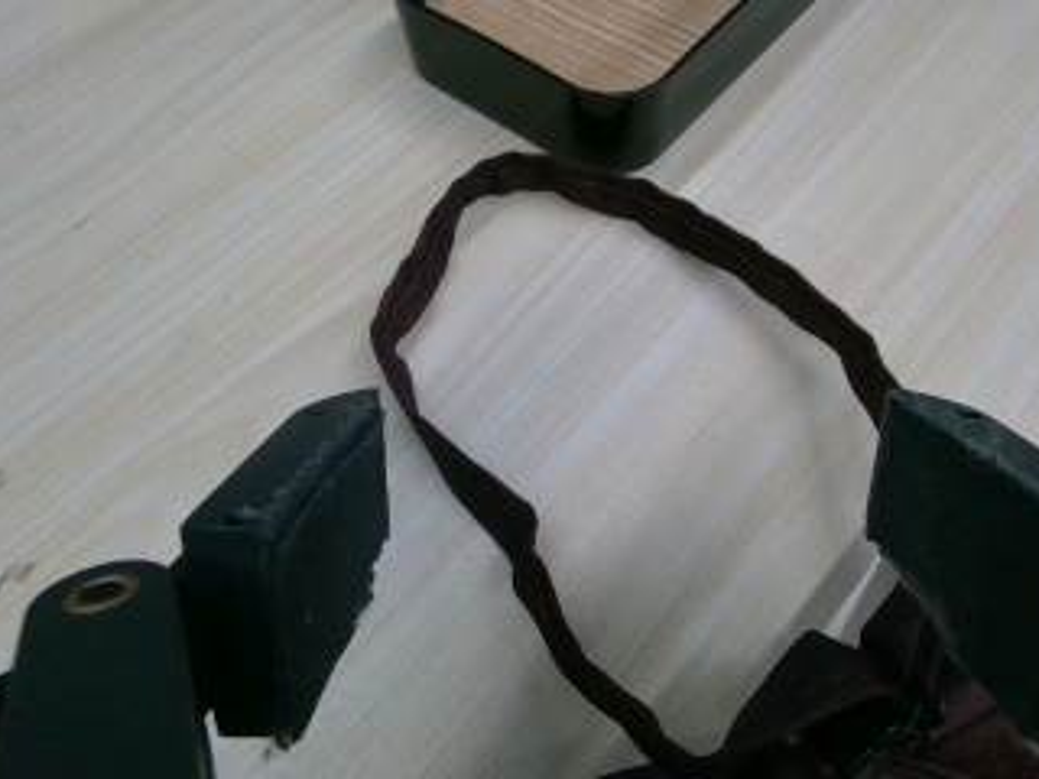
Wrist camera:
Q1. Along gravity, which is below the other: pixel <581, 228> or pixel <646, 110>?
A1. Pixel <581, 228>.

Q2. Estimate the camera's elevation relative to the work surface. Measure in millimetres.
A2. 158 mm.

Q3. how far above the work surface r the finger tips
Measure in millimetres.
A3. 53 mm.

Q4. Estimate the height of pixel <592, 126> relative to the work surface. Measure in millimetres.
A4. 18 mm.

